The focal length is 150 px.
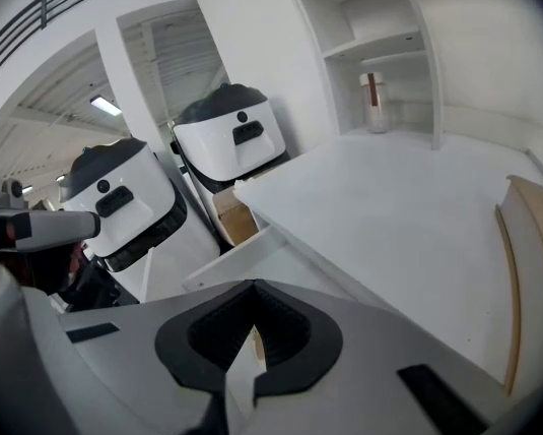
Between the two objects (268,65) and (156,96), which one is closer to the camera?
(268,65)

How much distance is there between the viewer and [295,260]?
37.9 centimetres

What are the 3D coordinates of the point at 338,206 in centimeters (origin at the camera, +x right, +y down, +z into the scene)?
(8.7, -1.3, 19.2)

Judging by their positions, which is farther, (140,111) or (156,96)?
(156,96)

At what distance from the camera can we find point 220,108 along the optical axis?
52.3 centimetres

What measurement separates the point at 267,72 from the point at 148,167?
32.72 inches

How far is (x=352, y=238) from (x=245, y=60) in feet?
4.025

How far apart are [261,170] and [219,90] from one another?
0.410 m

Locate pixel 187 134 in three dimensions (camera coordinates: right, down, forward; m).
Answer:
(-0.374, -0.366, 0.568)

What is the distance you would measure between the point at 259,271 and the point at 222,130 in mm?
556

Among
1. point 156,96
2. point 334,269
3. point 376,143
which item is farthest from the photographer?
point 156,96

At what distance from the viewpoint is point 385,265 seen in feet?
0.381

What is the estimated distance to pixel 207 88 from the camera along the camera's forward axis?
2882 millimetres

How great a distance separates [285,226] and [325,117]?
2.262 ft

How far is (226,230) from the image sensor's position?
47.4 centimetres

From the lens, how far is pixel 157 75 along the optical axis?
1.545 meters

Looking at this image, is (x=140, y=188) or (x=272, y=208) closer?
(x=272, y=208)

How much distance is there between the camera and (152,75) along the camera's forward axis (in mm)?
1470

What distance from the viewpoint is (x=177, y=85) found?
2.176 m

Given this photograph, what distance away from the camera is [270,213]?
0.225 meters

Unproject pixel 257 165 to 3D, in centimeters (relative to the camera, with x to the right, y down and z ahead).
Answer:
(-6.6, -24.7, 69.6)

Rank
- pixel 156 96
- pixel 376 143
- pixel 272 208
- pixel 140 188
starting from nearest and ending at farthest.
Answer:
pixel 272 208 < pixel 376 143 < pixel 140 188 < pixel 156 96

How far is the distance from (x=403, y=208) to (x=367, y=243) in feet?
0.232
